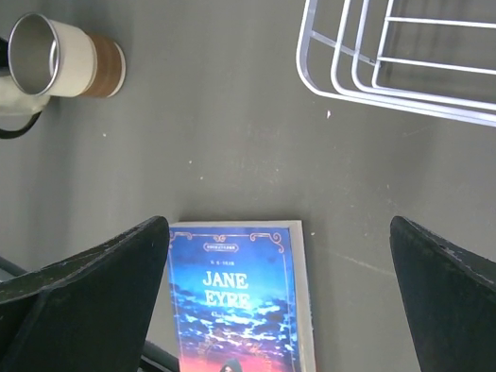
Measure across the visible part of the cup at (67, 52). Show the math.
Physical size ~ 6.9 cm
Edge pixels: (64, 96), (69, 25)
Size in pixels = sqrt((69 - 64)**2 + (96 - 25)**2) = 71 px
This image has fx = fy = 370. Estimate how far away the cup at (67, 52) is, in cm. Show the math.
Depth = focal length * physical size / size in pixels = 370 * 6.9 / 71 = 36.0 cm
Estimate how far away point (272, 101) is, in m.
0.337
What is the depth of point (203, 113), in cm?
37.1
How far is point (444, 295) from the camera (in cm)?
9.8
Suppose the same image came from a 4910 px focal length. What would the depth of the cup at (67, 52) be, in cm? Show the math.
Depth = focal length * physical size / size in pixels = 4910 * 6.9 / 71 = 477.2 cm
